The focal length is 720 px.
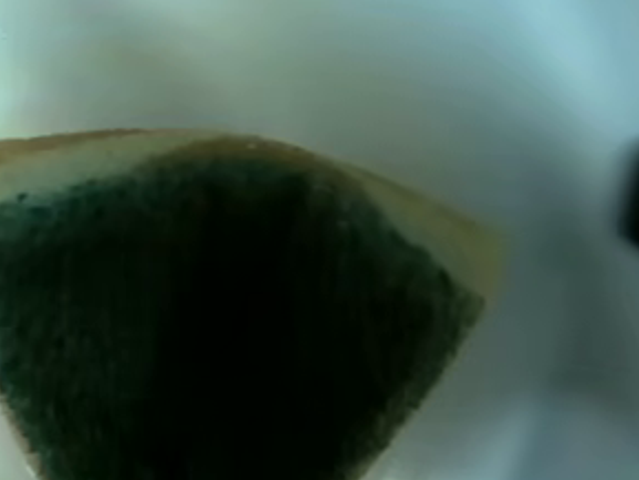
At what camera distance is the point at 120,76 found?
0.282ft

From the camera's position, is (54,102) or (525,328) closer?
(54,102)

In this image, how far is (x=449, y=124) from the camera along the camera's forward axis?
10.5 centimetres

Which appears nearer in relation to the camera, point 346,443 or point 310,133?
point 346,443

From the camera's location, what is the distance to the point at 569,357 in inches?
4.64

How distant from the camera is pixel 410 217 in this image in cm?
10.7

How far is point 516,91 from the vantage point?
10.7cm

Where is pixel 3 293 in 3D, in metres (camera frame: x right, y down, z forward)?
(-0.030, 0.005, 0.064)

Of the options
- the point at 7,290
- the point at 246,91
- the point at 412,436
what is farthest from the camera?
the point at 412,436

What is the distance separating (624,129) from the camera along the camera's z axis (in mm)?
112

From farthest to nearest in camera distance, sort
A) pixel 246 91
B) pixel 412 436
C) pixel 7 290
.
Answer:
1. pixel 412 436
2. pixel 246 91
3. pixel 7 290

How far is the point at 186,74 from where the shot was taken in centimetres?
9.0

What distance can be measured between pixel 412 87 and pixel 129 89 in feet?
0.127

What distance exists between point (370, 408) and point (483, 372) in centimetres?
4.3

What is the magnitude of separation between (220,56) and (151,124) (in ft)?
0.041

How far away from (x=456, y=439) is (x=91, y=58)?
7.8 centimetres

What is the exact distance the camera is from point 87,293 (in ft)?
0.214

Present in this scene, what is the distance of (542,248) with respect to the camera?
0.114 m

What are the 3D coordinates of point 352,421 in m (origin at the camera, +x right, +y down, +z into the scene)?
(0.003, 0.019, 0.076)

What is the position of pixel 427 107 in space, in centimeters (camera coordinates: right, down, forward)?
(1.4, -1.8, 10.4)

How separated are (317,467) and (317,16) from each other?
0.187 feet

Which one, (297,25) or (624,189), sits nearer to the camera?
(297,25)

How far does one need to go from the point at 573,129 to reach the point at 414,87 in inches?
1.00
